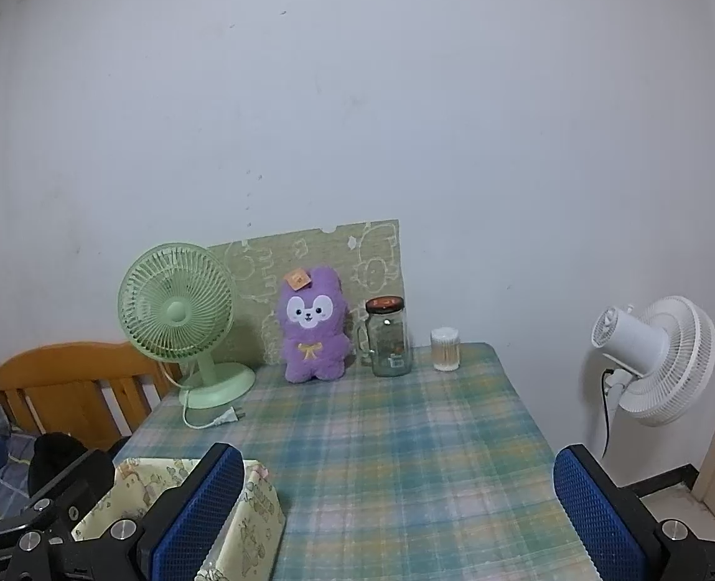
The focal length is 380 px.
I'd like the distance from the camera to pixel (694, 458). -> 34.7 inches
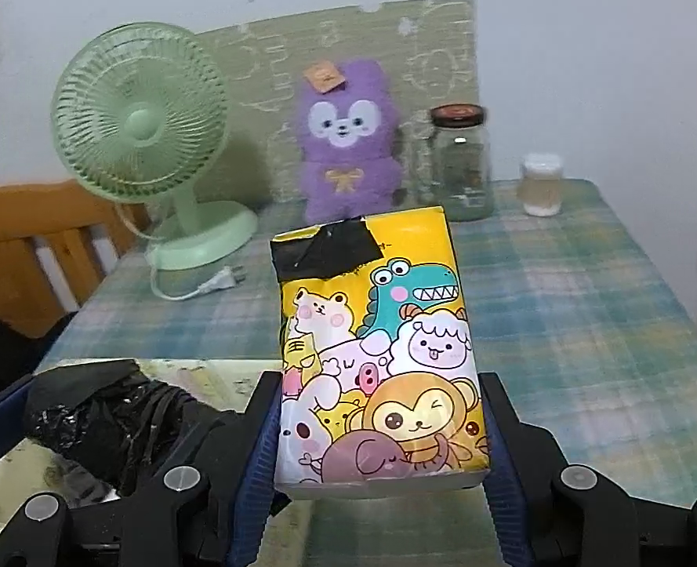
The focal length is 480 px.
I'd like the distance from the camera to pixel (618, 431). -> 12.2 inches
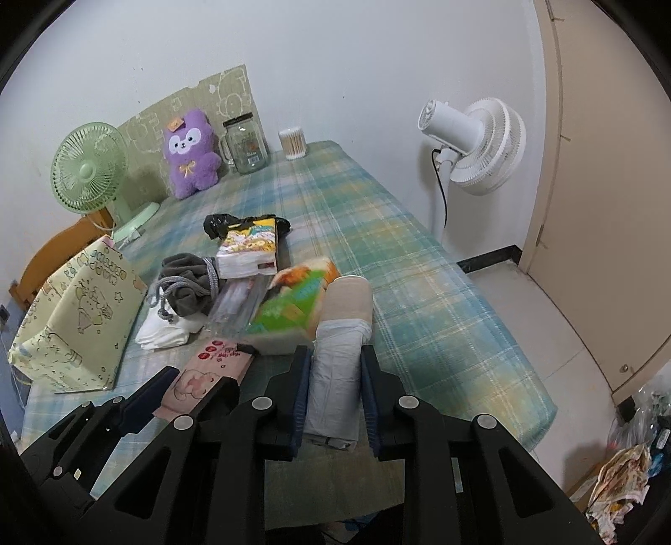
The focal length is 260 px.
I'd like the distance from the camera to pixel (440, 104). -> 17.8 inches
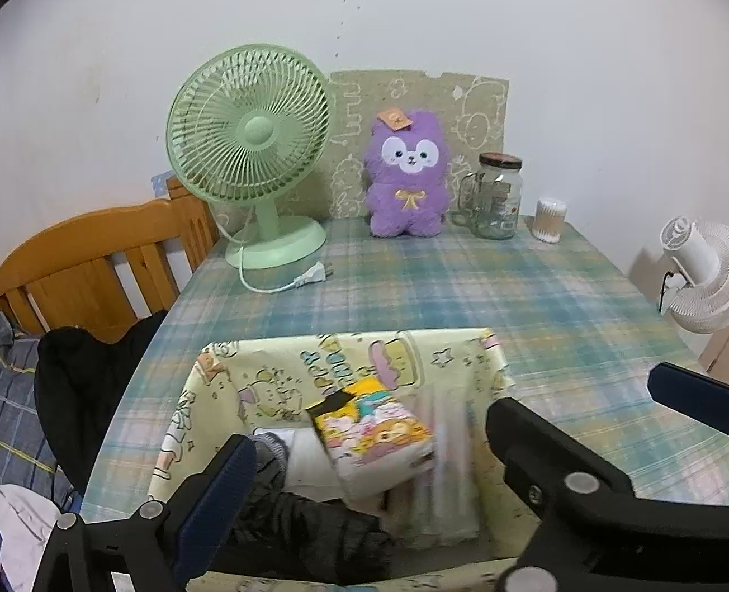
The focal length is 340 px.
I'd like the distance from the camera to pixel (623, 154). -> 21.8 inches
